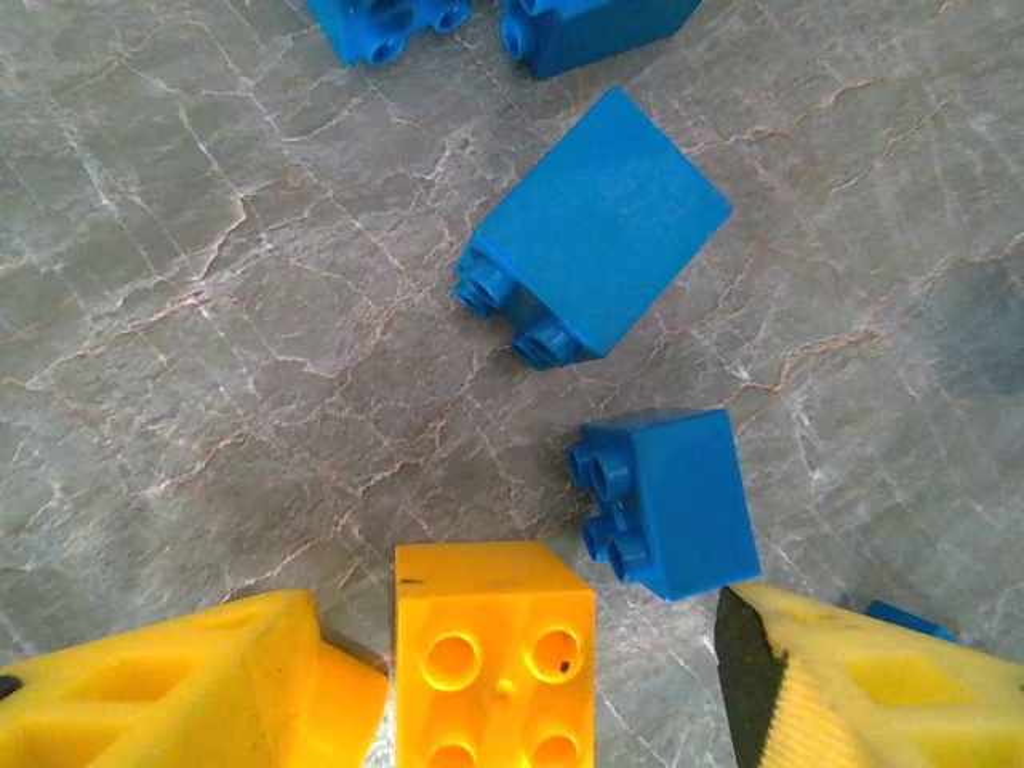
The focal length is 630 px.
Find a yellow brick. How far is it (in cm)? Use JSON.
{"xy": [493, 648], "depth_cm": 9.7}
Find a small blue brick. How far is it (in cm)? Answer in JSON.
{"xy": [671, 501], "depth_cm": 11.2}
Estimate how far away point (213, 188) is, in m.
0.129
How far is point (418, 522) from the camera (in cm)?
13.5
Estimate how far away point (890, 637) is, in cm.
7.2
